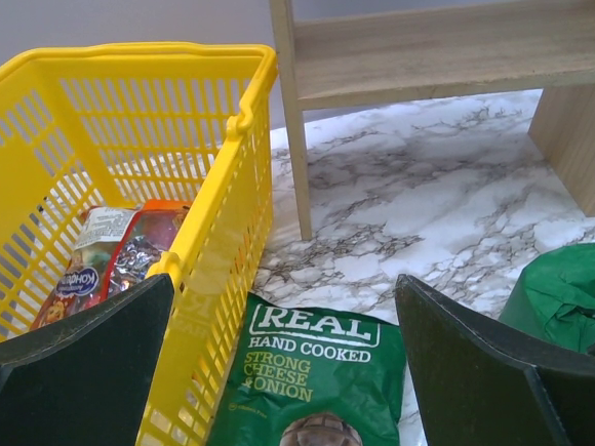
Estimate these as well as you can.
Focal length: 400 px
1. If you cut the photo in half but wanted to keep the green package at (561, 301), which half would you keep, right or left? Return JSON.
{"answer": "right"}
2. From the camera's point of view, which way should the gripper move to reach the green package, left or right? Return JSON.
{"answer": "right"}
